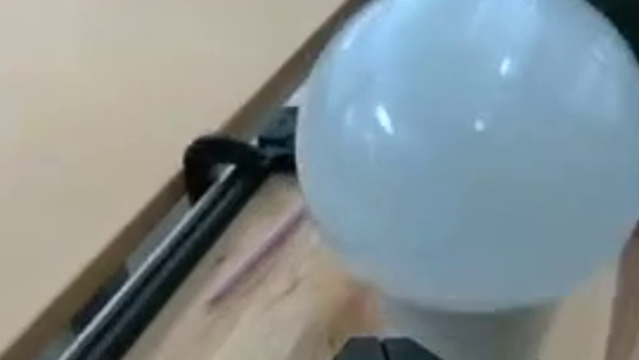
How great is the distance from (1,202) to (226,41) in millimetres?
358

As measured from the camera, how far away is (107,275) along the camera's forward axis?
0.572 metres

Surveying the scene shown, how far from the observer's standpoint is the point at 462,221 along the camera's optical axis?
0.115 metres

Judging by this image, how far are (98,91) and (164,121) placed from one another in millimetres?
127

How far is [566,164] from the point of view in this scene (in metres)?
0.116

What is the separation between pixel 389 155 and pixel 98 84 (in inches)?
30.35

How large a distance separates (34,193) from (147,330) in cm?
22.7

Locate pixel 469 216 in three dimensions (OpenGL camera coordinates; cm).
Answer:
(2.2, -0.6, -11.5)

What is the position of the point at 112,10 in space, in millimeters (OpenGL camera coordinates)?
(-280, 227, -1051)

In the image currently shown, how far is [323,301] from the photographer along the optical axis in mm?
499

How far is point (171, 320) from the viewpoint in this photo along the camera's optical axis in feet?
1.638

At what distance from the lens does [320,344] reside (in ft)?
1.528

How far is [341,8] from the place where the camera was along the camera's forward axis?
3.187 feet

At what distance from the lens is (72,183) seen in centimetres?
66.2

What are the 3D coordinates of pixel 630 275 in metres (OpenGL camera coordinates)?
(0.200, -0.062, -0.491)

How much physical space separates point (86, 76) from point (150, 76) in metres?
0.078

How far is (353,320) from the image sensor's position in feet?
1.575

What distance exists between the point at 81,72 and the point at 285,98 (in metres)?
0.240
